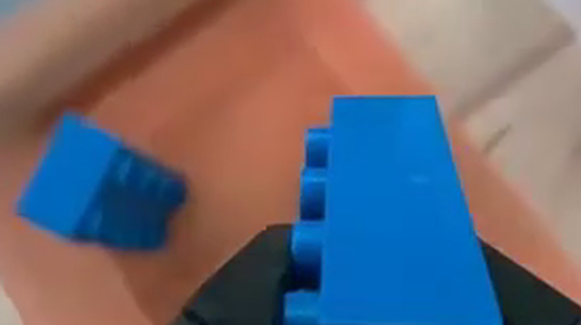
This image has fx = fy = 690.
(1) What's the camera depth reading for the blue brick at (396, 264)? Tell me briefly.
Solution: Its depth is about 0.081 m.
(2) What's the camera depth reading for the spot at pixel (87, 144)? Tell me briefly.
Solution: Its depth is about 0.195 m.
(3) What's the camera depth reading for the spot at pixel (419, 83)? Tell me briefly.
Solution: Its depth is about 0.189 m.
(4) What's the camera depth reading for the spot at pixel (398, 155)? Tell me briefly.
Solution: Its depth is about 0.107 m.
